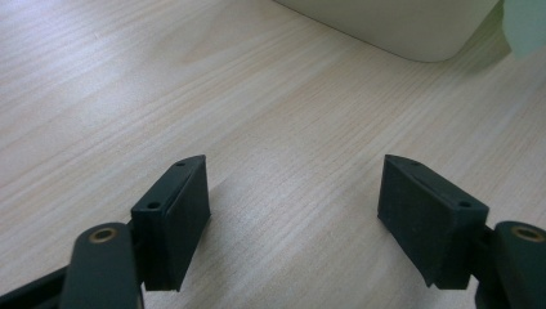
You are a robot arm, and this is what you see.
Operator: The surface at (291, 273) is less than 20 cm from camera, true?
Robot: Yes
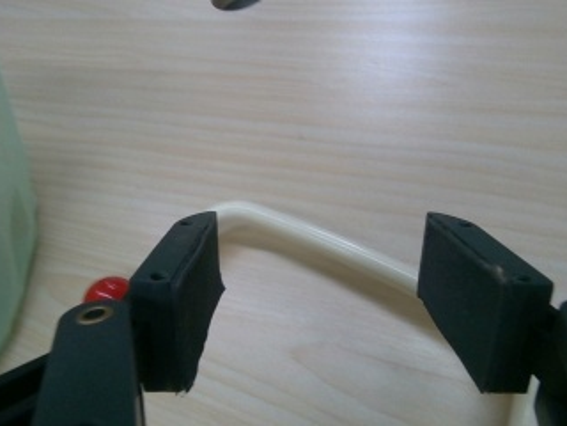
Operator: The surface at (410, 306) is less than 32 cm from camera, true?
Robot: Yes
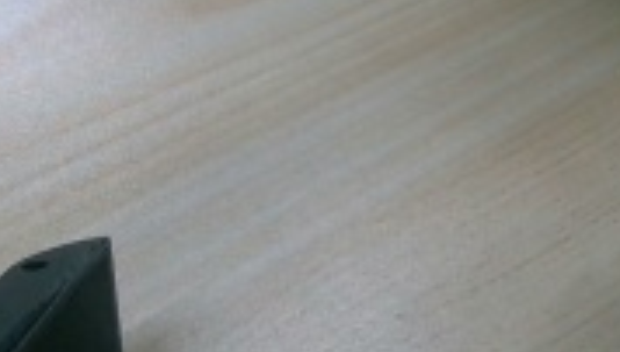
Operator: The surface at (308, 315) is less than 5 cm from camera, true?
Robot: No
